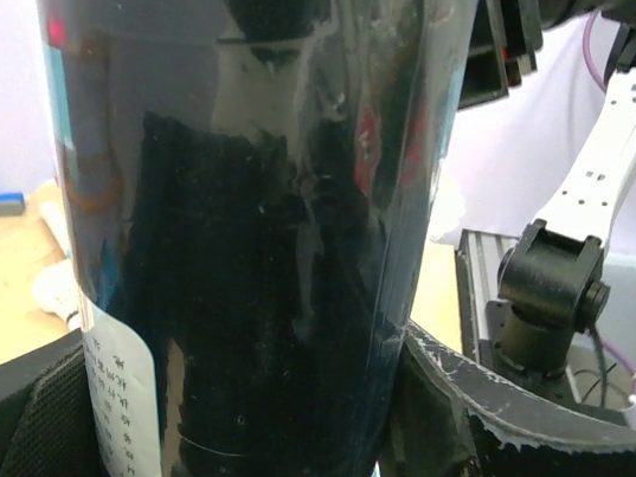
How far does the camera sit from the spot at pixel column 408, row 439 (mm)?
100 mm
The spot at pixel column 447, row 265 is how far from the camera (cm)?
72.9 cm
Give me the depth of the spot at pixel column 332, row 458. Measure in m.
0.091 m
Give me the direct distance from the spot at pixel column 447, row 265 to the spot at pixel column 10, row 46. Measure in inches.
29.2 in
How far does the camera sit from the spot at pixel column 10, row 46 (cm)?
75.2 cm
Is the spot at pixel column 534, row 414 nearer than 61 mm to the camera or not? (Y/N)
N
